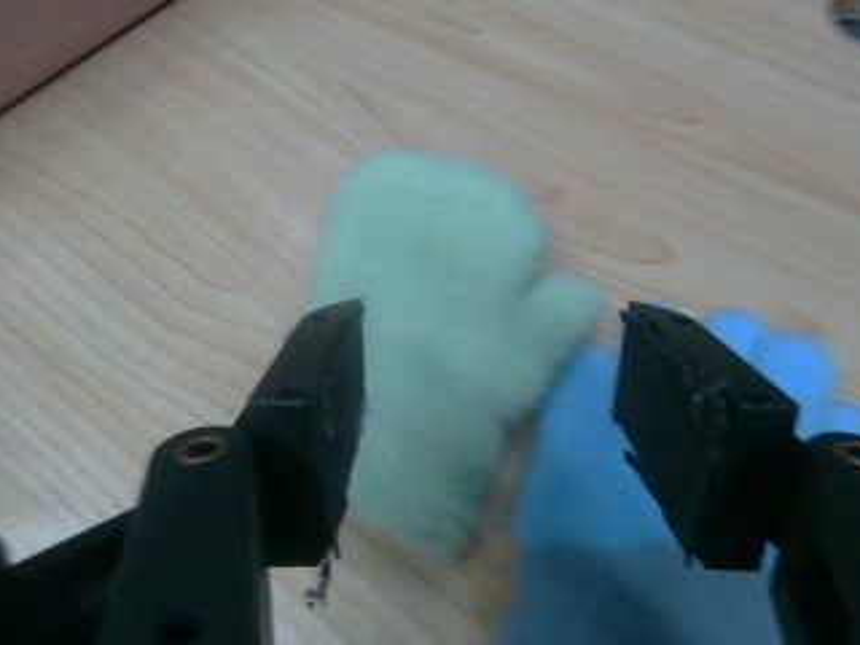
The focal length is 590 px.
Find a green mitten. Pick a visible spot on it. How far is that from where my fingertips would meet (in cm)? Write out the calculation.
Where the fingertips would meet: at (480, 356), depth ≈ 11.2 cm
Green mitten: at (479, 318), depth ≈ 15.9 cm
Forward = object depth − fingertip depth = 15.9 − 11.2 = 4.7 cm
Right of the fingertips ≈ 0.3 cm
Down from the fingertips ≈ -0.7 cm
Straight-line distance = √(forward² + right² + down²) = √(4.7² + 0.3² + (-0.7)²) = 4.8 cm
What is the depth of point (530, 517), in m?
0.145
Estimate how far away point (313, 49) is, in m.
0.245
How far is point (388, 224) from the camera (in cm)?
17.2
